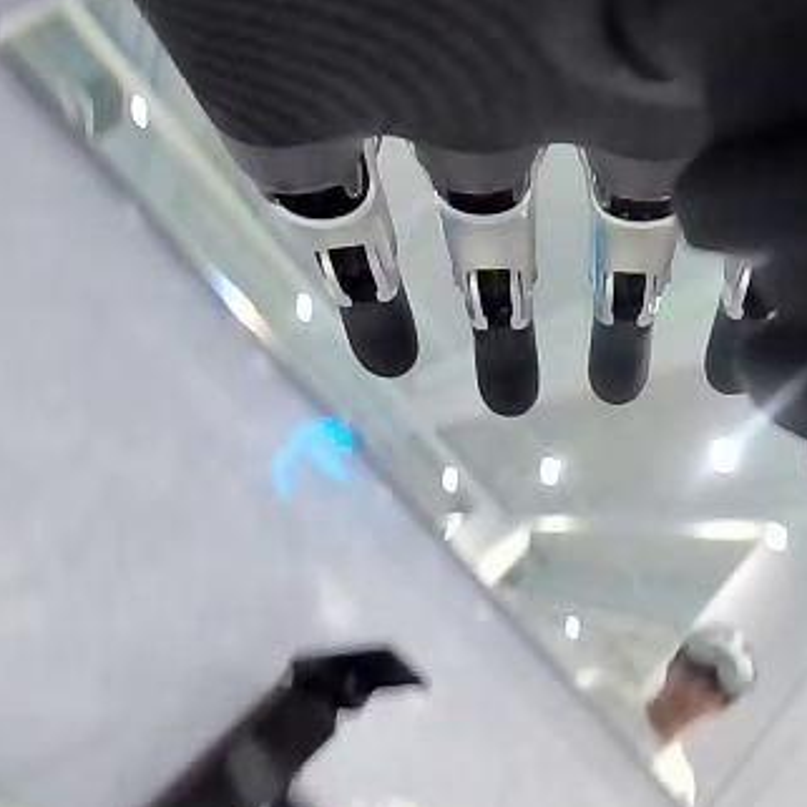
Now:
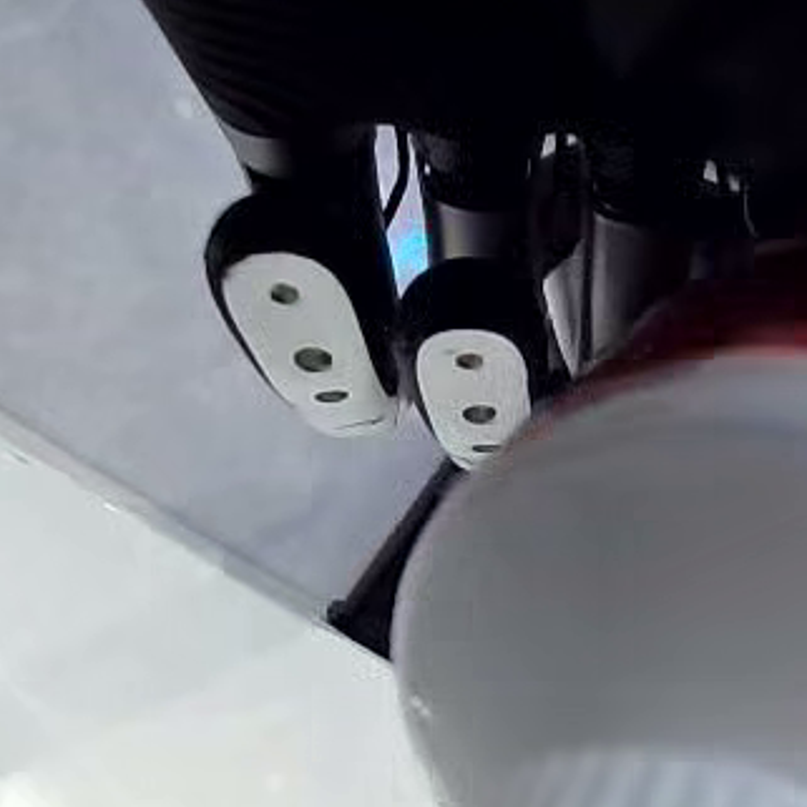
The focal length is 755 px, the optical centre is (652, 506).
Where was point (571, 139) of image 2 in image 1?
moved
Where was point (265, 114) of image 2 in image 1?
on the gripper
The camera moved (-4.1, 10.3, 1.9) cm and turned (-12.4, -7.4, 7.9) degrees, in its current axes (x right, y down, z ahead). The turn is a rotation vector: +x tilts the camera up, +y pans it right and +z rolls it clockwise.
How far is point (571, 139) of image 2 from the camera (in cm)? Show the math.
In image 1: it moved, so can't triangulate
Estimated depth ≈ 7.8 cm
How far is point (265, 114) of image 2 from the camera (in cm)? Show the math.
In image 1: it moves with the camera, so can't triangulate
Estimated depth ≈ 7.1 cm
